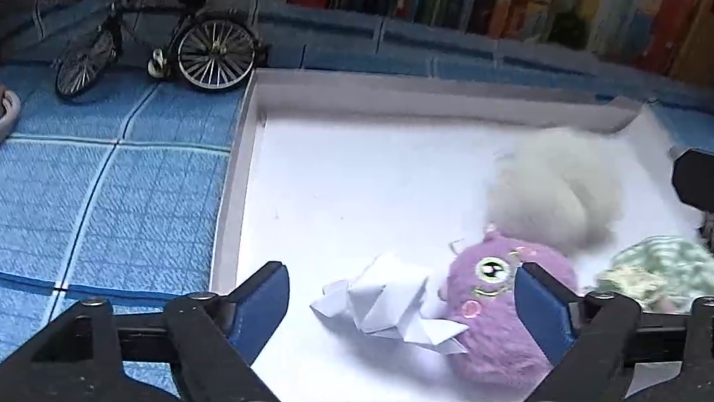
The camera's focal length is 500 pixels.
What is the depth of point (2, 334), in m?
0.18
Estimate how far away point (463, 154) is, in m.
0.34
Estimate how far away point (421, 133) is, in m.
0.34
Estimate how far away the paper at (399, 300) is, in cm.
23.1
